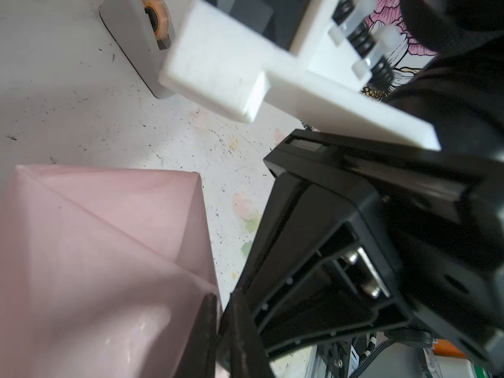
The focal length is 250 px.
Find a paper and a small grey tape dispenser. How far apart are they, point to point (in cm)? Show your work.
Paper: pixel (95, 260), depth ≈ 8.6 cm
Small grey tape dispenser: pixel (140, 31), depth ≈ 27.0 cm
Gap across the image ≈ 17.5 cm
Depth gap = 27.0 − 8.6 = 18.4 cm
Total distance = √(gap across the image² + depth gap²) = √(17.5² + 18.4²) = 25.4 cm
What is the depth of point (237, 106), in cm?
6.8
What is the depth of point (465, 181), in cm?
6.4
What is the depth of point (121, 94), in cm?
27.2
